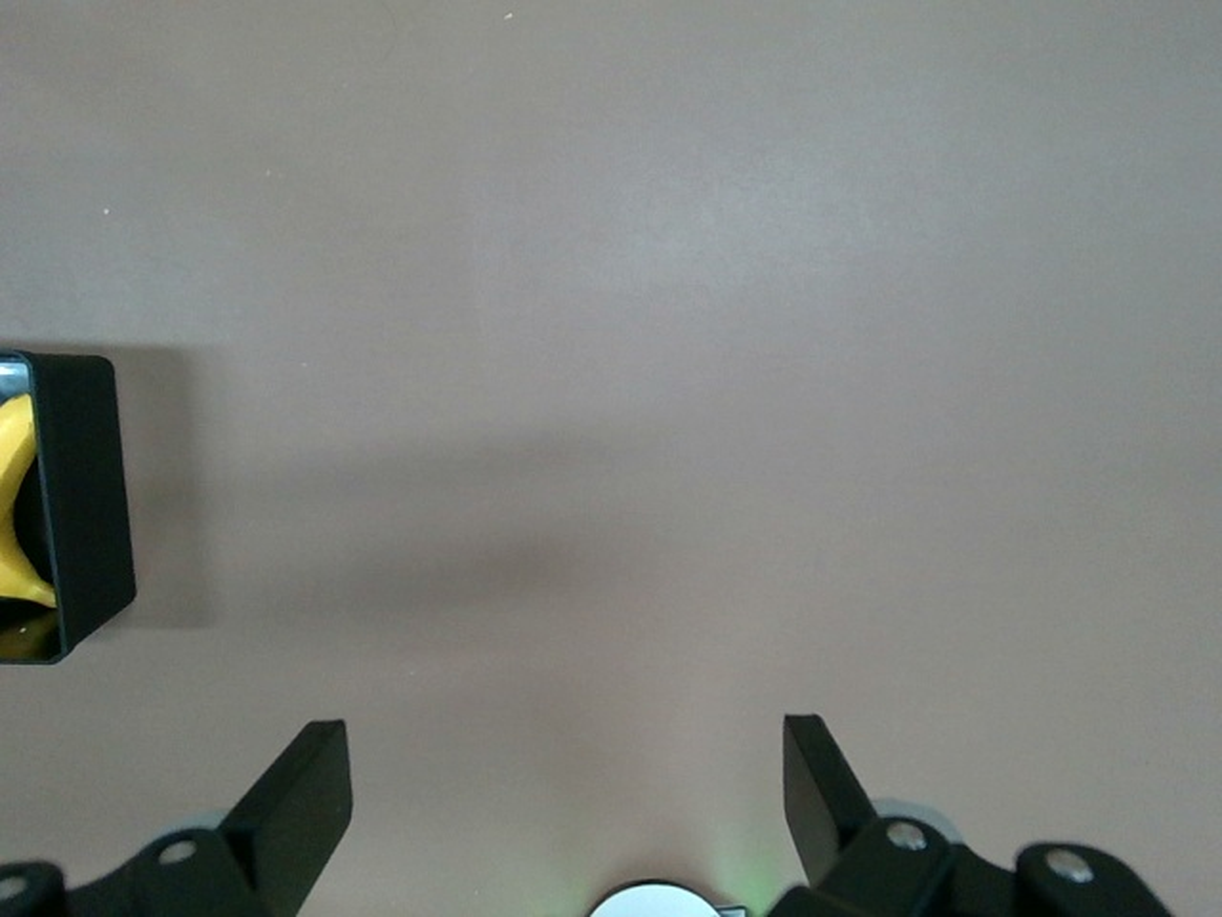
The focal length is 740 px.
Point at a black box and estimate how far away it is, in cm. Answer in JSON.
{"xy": [69, 501], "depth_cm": 55.8}
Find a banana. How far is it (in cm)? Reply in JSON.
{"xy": [20, 577], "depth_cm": 59.7}
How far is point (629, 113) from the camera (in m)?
0.58
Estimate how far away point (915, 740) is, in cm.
68.5
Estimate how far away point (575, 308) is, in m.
0.61
